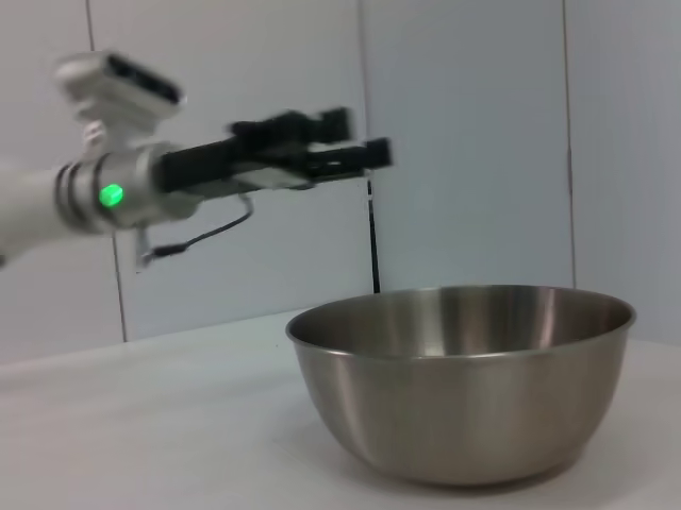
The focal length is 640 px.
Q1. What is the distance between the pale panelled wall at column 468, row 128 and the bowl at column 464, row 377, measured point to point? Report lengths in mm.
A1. The distance is about 569 millimeters.

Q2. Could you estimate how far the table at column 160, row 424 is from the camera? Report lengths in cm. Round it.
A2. Estimated at 51 centimeters.

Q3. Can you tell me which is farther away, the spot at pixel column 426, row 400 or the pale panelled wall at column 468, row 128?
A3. The pale panelled wall at column 468, row 128 is farther.

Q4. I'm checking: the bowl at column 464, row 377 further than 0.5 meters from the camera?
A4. No.

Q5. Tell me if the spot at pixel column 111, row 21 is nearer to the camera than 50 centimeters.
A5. No.

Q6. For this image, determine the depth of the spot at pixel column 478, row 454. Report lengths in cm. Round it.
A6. It's 34 centimeters away.

